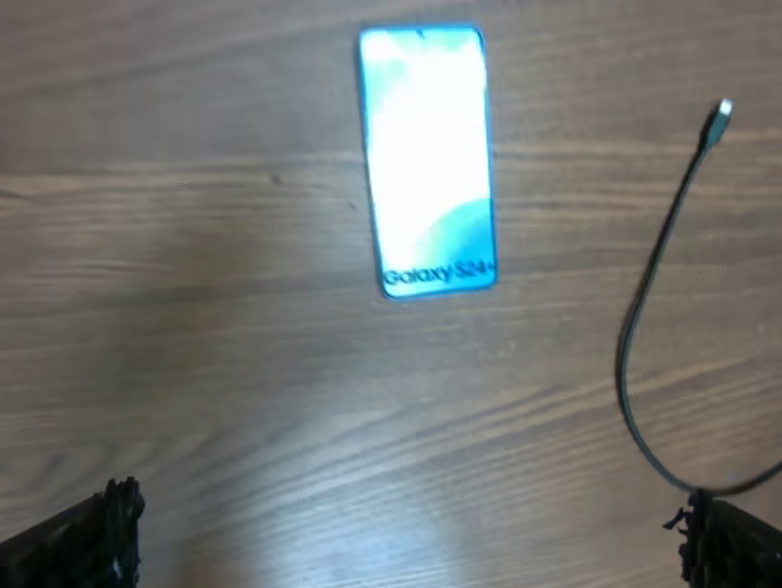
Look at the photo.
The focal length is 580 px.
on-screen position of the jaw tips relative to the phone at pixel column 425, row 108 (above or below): below
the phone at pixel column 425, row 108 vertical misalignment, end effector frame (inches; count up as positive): 1.4
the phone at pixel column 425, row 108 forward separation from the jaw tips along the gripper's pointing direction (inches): 11.4
